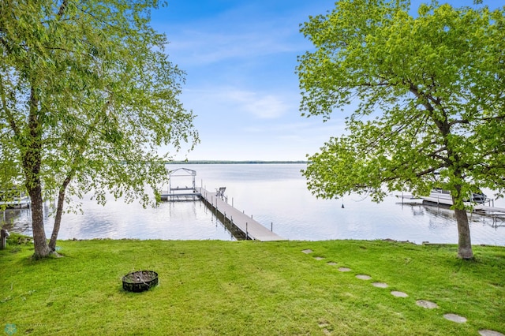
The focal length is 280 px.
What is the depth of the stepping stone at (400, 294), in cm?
618.0
